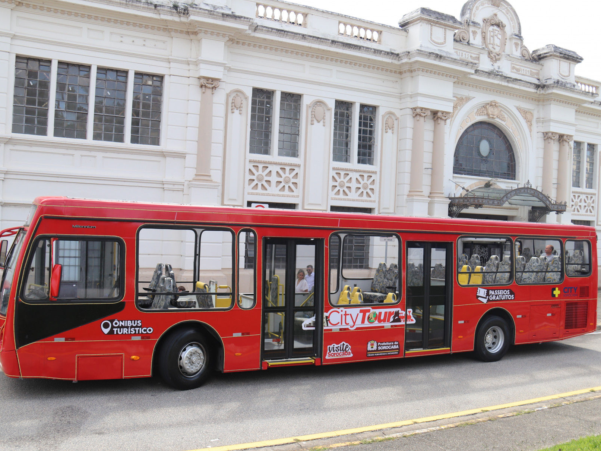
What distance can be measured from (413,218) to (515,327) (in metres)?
3.54

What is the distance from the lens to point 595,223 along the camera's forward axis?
25.9m

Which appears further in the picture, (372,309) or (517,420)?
(372,309)

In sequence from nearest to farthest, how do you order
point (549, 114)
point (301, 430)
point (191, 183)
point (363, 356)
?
point (301, 430) → point (363, 356) → point (191, 183) → point (549, 114)

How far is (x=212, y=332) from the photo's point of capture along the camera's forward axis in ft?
27.7

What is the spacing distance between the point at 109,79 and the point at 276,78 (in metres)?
5.17

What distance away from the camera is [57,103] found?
15.7m

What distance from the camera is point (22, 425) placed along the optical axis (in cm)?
652

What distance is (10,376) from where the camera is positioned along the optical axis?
292 inches

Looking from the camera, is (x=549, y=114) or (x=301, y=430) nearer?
(x=301, y=430)

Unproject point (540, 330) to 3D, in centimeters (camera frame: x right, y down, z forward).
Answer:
(518, 227, 1168)

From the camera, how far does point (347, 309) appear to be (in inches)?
366

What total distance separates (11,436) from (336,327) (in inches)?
194

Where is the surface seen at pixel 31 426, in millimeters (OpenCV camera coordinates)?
(-3140, 2342, 6500)

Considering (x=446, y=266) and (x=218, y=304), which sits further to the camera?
(x=446, y=266)

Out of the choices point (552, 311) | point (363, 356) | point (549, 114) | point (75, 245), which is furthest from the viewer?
point (549, 114)

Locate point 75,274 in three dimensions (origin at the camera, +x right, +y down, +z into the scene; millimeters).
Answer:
(-3114, 685, 7710)

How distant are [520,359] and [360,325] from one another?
4.16 metres

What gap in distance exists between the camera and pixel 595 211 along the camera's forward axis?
25780mm

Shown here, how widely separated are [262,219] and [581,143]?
21.8 m

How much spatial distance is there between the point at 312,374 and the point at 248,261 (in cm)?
238

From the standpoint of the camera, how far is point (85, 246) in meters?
7.88

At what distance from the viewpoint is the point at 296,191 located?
1851cm
